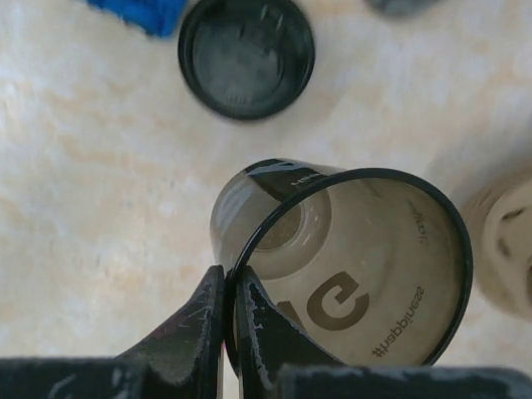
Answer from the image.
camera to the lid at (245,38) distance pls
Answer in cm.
About 30.0cm.

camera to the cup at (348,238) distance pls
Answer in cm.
About 18.1cm.

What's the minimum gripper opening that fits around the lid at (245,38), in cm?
About 8.9cm.

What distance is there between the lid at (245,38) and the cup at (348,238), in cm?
About 18.2cm.

